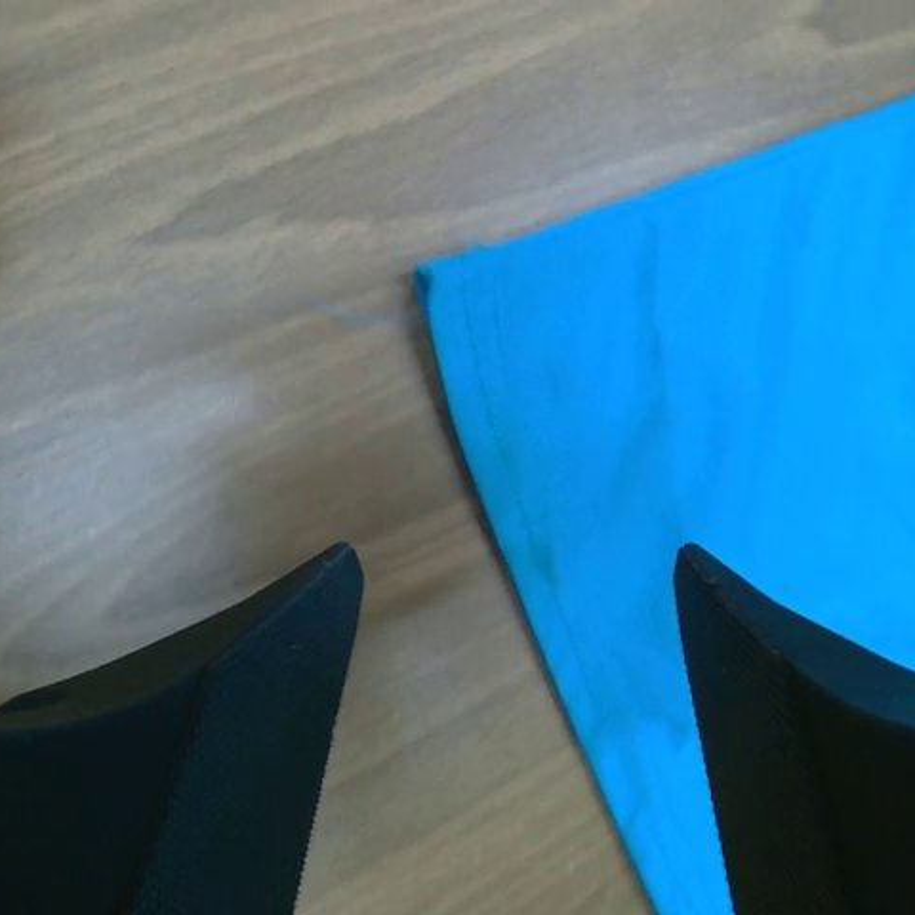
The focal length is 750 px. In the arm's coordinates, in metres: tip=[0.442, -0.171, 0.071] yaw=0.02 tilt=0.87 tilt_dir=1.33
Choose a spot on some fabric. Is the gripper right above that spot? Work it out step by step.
Fabric: pixel (841, 361)
Spot straight below the gripper: (463, 528)
Offset right in the picture ≈ 0.115 m
Offset up in the picture ≈ 0.047 m
Picture right, in the arm's axes = (cos(yaw), sin(yaw)) = (cos(0.02), sin(0.02)) = (1.000, 0.020)
Picture up, in the arm's axes = (-sin(yaw), cos(yaw)) = (-0.020, 1.000)
Move = offset right · picture right + offset up · picture up = 0.115 · (1.000, 0.020) + 0.047 · (-0.020, 1.000) = (0.114, 0.049) m
Target = tip + move = (0.442, -0.171) + (0.114, 0.049) = (0.556, -0.122) m
Distance to move = √(0.114² + 0.049²) = 0.124 m
Lined up (within 0.02 m)? 0.124 ≥ 0.02, so no
